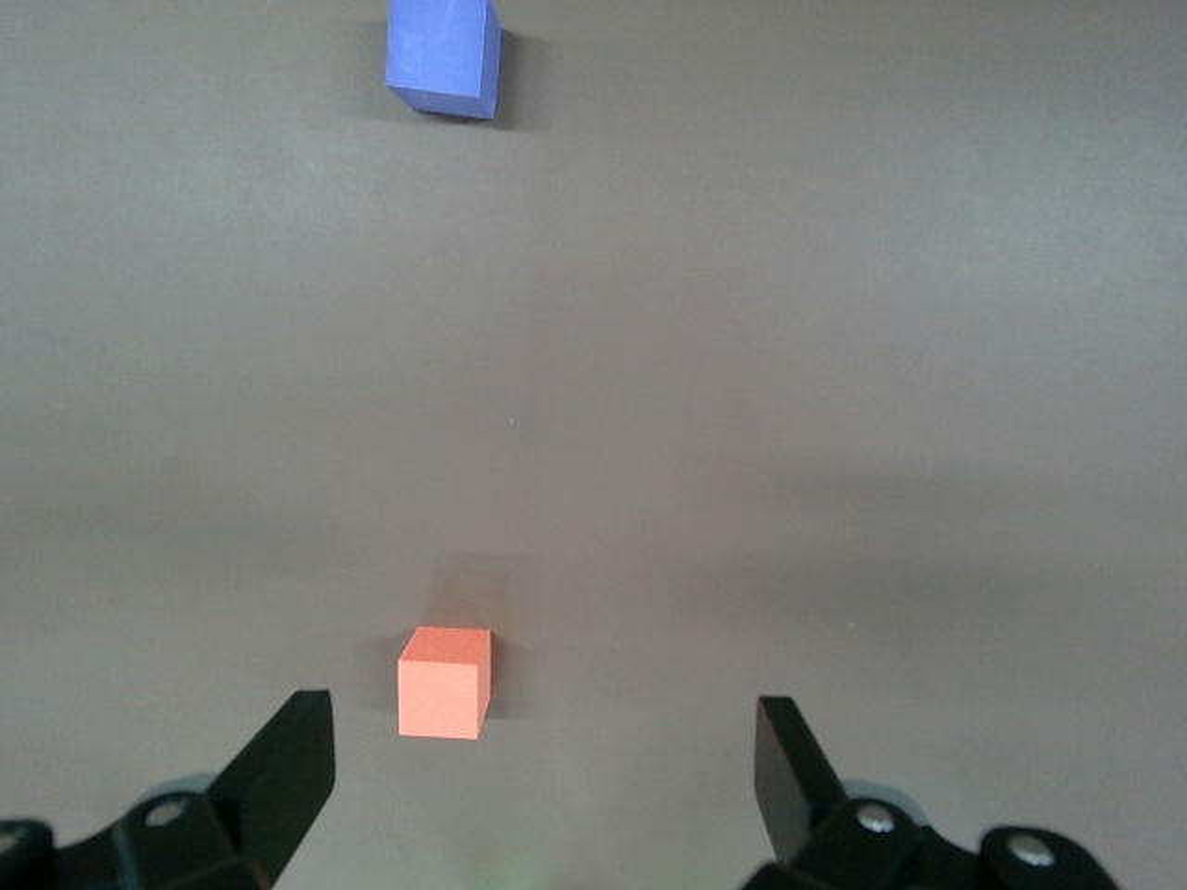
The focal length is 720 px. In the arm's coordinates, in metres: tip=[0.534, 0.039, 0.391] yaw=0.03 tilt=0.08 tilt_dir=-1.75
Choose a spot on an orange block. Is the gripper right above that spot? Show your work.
Orange block: pixel (442, 675)
Where the gripper would land: (586, 428)
Error right in the picture ≈ -0.108 m
Error up in the picture ≈ -0.175 m
Picture right, in the arm's axes = (cos(yaw), sin(yaw)) = (cos(0.03), sin(0.03)) = (1.000, 0.030)
Picture up, in the arm's axes = (-sin(yaw), cos(yaw)) = (-0.030, 1.000)
Move = error right × picture right + error up × picture up = -0.108 × (1.000, 0.030) + (-0.175) × (-0.030, 1.000) = (-0.103, -0.178) m
Target = tip + move = (0.534, 0.039) + (-0.103, -0.178) = (0.431, -0.139) m
Length of the move = √((-0.103)² + (-0.178)²) = 0.206 m
Lined up (within 0.02 m)? 0.206 ≥ 0.02, so no
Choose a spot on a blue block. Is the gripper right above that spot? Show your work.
Blue block: pixel (442, 41)
Where the gripper would land: (586, 428)
Error right in the picture ≈ -0.082 m
Error up in the picture ≈ 0.253 m
Picture right, in the arm's axes = (cos(yaw), sin(yaw)) = (cos(0.03), sin(0.03)) = (1.000, 0.030)
Picture up, in the arm's axes = (-sin(yaw), cos(yaw)) = (-0.030, 1.000)
Move = error right × picture right + error up × picture up = -0.082 × (1.000, 0.030) + 0.253 × (-0.030, 1.000) = (-0.090, 0.251) m
Target = tip + move = (0.534, 0.039) + (-0.090, 0.251) = (0.444, 0.290) m
Length of the move = √((-0.090)² + 0.251²) = 0.267 m
Lined up (within 0.02 m)? 0.267 ≥ 0.02, so no
